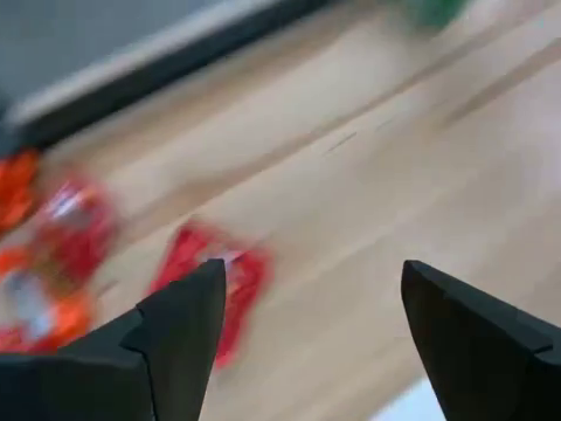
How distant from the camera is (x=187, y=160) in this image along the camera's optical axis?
28.5 cm

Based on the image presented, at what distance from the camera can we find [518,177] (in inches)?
11.79

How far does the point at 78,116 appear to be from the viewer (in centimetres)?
27.8

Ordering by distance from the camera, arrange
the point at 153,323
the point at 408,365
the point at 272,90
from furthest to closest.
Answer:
the point at 272,90, the point at 408,365, the point at 153,323

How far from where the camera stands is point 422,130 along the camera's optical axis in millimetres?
303

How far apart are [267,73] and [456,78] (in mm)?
159

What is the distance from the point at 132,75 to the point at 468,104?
26.8 centimetres

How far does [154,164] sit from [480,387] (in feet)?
0.850

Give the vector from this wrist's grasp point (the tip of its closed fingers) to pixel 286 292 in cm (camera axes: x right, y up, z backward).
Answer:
(-0.7, -3.8, -15.9)

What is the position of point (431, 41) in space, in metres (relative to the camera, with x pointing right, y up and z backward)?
(0.130, 0.145, -0.322)

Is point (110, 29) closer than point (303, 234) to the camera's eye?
No

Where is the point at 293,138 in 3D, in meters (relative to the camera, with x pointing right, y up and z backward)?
(0.010, 0.056, -0.295)

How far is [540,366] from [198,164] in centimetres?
25.7

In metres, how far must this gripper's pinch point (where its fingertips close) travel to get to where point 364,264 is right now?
0.175

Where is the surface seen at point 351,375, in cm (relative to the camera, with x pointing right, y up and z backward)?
(4.9, -11.4, -25.8)

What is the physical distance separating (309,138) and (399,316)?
0.148 m

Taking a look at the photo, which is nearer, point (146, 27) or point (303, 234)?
point (303, 234)

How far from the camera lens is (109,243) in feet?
0.876

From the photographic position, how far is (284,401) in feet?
0.826

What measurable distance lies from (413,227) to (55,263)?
25.1 cm

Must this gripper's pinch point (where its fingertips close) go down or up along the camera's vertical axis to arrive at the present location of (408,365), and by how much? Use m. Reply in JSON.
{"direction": "down", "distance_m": 0.088}

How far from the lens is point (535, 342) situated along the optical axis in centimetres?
6.2

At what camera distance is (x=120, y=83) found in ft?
0.931

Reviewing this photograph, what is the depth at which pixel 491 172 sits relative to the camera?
0.299m

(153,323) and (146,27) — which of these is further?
(146,27)

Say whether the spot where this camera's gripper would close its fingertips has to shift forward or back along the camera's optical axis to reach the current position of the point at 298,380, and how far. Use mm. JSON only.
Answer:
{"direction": "forward", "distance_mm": 146}

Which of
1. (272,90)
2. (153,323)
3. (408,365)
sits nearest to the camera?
(153,323)
